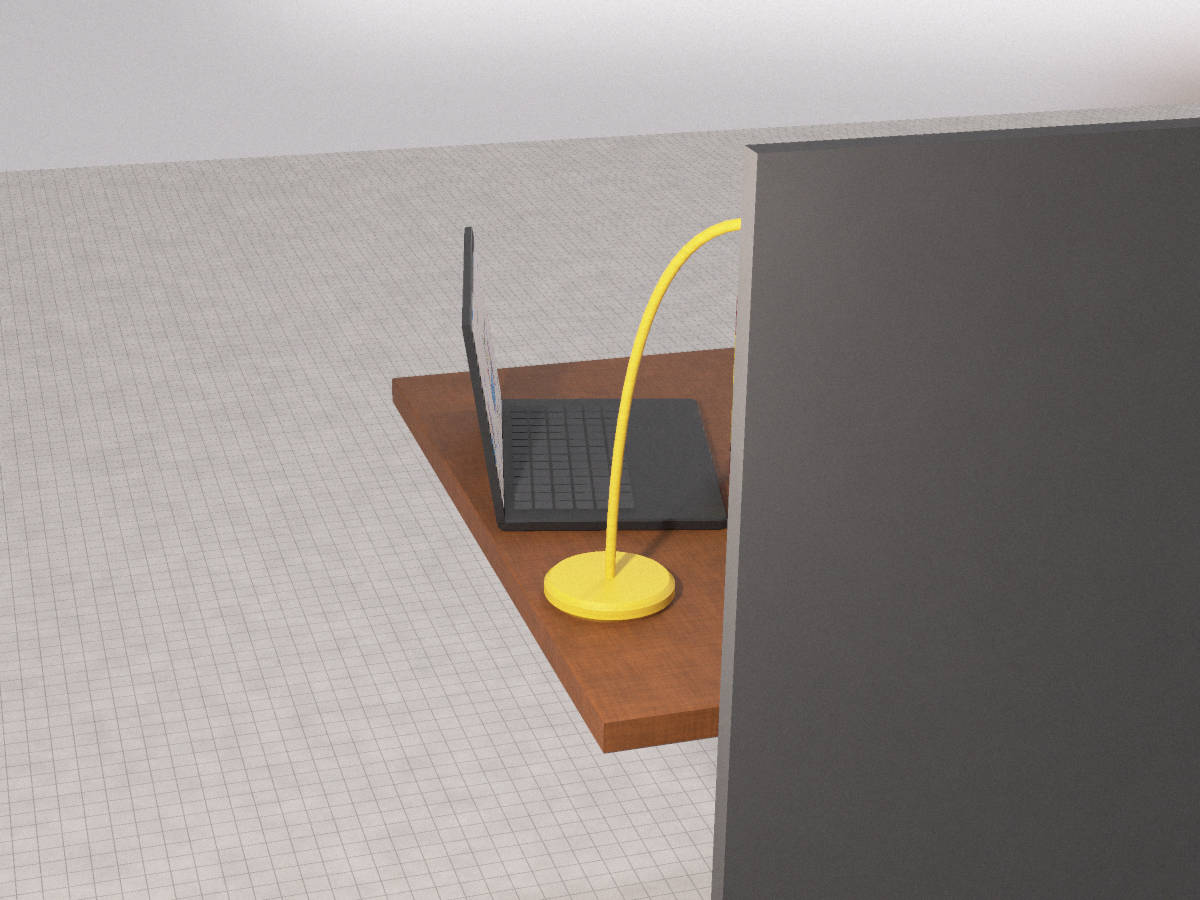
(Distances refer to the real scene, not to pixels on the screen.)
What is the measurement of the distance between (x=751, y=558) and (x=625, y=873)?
155.4 cm

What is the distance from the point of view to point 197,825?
2756 millimetres

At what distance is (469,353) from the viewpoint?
179.0 centimetres

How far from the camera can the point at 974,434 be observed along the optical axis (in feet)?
3.969

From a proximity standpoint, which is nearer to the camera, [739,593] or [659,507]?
[739,593]

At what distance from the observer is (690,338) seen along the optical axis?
4653mm

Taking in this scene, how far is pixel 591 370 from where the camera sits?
7.415 ft

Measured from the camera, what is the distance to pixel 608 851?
2715 millimetres

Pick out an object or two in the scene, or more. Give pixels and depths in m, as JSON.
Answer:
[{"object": "laptop", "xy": [575, 448], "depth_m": 2.013}]

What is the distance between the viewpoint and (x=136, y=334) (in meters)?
4.615

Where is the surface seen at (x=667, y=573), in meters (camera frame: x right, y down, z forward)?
(0.058, 0.106, 1.742)

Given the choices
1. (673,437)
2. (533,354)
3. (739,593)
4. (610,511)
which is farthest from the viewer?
(533,354)

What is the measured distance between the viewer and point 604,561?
176.2 centimetres

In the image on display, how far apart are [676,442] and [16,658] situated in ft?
5.100

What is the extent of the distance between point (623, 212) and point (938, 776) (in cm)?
441.8

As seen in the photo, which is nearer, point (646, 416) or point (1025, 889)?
point (1025, 889)

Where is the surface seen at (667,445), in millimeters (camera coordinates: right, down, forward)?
(67, -4, 2027)

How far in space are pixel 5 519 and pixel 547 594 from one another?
2.204m
